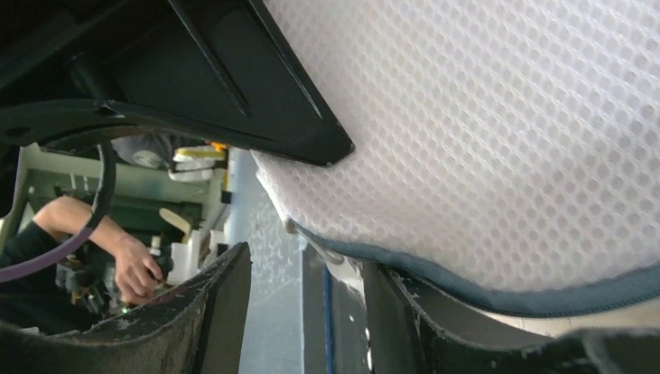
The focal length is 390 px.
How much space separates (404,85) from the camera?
0.415ft

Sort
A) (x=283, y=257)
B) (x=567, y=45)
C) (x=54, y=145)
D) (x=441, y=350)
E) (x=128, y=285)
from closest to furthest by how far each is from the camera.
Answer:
(x=441, y=350)
(x=567, y=45)
(x=54, y=145)
(x=283, y=257)
(x=128, y=285)

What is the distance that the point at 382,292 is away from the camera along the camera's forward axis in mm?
108

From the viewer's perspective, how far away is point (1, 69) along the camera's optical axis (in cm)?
11.8

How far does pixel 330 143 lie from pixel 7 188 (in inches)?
5.91

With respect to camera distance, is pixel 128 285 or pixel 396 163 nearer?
pixel 396 163

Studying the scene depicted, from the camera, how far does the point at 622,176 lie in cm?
9.3

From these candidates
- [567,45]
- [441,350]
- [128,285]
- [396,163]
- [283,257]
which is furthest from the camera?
[128,285]

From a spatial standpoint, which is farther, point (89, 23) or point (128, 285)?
point (128, 285)

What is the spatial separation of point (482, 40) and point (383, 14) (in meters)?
0.034

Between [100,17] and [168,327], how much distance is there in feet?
0.328

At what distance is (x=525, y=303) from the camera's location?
0.329 feet

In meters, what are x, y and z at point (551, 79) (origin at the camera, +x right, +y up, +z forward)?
(0.058, 0.028, 0.105)

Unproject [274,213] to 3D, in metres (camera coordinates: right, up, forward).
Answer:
(-0.079, -0.038, 0.547)

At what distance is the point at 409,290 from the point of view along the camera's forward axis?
0.314 feet

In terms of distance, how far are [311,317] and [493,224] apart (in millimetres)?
304

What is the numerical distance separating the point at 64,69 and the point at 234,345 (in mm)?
104

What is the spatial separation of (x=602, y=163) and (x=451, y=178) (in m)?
0.036

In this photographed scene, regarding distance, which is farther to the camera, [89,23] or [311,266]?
[311,266]

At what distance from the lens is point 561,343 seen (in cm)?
3.7

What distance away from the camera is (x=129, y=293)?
31.38 inches

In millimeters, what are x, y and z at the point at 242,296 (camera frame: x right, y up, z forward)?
(-28, -35, 125)

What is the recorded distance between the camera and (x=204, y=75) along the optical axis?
13.4cm
